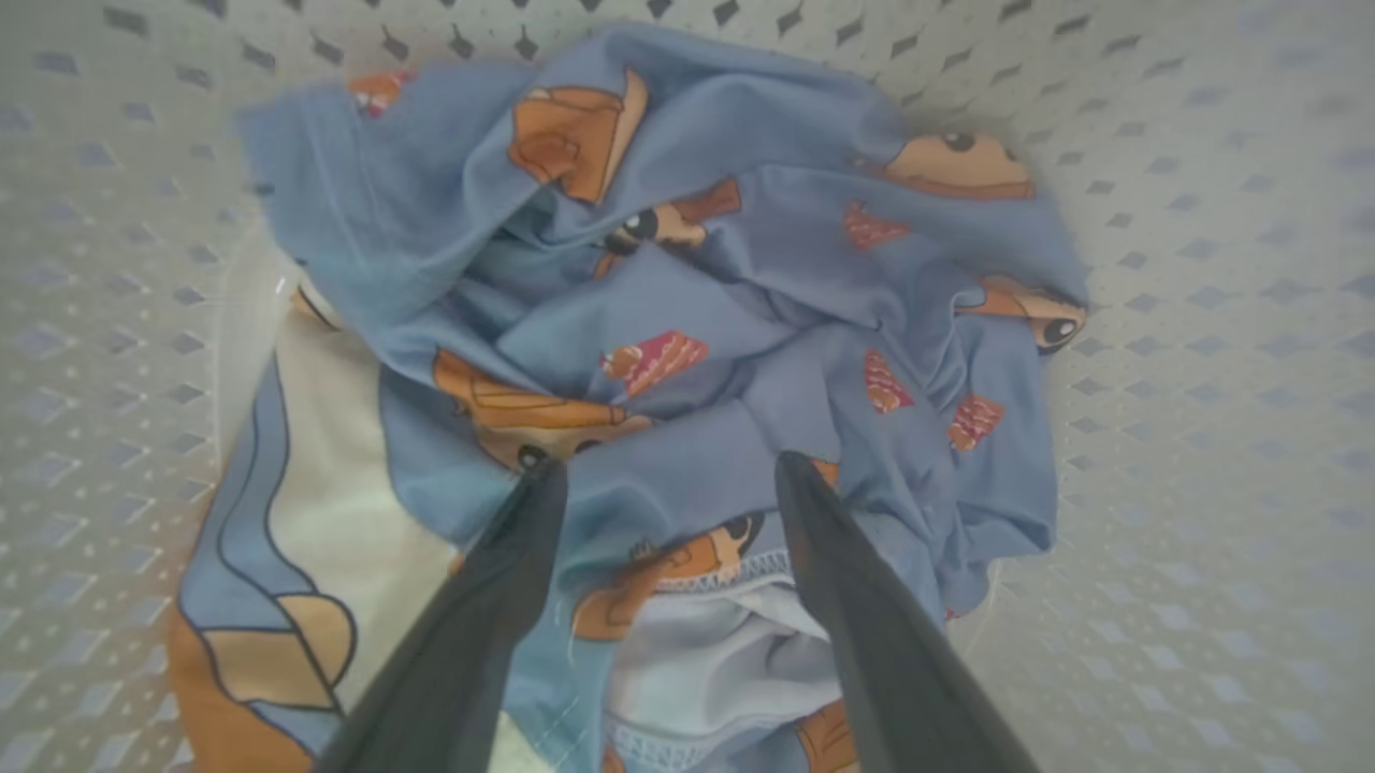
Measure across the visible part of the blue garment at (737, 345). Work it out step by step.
True span: about 16.9 cm
Endpoints: (403, 502), (1047, 200)
Span in pixels = sqrt((1047 - 403)^2 + (502 - 200)^2) = 711 px
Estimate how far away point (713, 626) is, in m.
0.108
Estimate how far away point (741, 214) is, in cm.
11.5
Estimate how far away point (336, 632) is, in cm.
11.5
